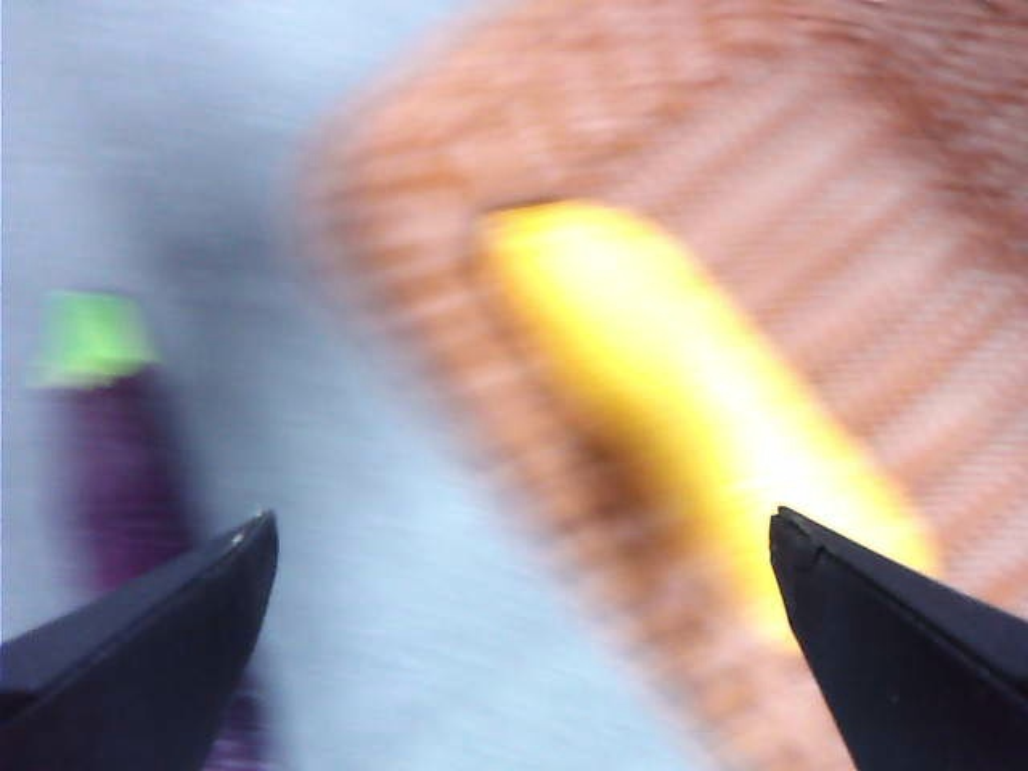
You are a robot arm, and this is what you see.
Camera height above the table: 10.8 inches
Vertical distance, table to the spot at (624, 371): 1.8 inches
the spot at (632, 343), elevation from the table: 2.0 inches
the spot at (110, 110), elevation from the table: 0.0 inches
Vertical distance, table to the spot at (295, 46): 0.0 inches
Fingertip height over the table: 5.7 inches
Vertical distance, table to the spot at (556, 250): 1.9 inches
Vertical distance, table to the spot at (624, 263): 2.1 inches
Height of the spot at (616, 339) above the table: 1.9 inches
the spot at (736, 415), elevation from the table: 2.2 inches
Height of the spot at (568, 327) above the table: 1.7 inches
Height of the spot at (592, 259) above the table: 2.1 inches
